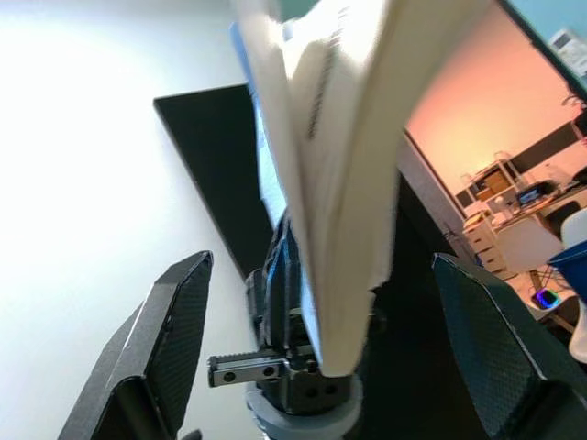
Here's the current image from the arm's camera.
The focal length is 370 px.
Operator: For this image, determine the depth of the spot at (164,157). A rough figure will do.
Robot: around 86cm
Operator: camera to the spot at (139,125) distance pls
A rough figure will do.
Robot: around 86cm
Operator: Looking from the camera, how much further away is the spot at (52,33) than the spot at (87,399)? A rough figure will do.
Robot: around 81cm
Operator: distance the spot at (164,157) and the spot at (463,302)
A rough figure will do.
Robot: around 85cm
